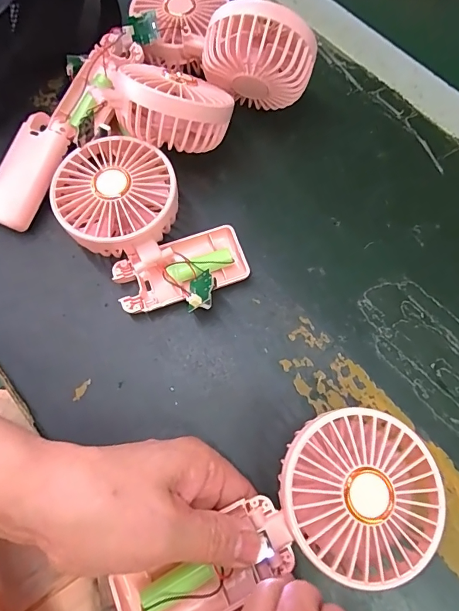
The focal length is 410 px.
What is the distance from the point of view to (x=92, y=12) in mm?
338

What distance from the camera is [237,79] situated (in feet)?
1.01

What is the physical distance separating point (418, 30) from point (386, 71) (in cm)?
10.9

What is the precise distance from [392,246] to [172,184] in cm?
17.5

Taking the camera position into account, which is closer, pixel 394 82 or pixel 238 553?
pixel 238 553

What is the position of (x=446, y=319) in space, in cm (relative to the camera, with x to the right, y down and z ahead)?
(15.8, 1.0, 30.2)

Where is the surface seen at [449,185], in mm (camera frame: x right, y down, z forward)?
(180, -98, 330)

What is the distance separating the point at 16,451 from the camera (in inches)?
8.12

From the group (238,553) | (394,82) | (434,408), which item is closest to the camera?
(238,553)

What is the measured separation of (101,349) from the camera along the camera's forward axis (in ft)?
0.98

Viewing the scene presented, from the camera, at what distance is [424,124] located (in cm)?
34.2

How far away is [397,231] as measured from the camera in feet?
1.05

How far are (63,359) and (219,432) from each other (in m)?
0.12

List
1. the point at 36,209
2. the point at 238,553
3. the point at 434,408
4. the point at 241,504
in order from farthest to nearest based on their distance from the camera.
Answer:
1. the point at 36,209
2. the point at 434,408
3. the point at 241,504
4. the point at 238,553

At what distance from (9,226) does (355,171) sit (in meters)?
0.28

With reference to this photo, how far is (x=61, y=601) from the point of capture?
0.29 m

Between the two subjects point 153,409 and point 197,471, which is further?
point 153,409

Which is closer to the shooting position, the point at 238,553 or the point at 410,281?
the point at 238,553

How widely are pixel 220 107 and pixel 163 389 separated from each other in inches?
7.96

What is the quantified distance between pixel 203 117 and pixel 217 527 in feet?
0.82

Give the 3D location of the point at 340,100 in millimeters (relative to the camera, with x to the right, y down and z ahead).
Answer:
(99, -182, 352)

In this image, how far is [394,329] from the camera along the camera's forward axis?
0.30 metres

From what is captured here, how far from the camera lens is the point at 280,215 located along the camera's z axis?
32.6 centimetres
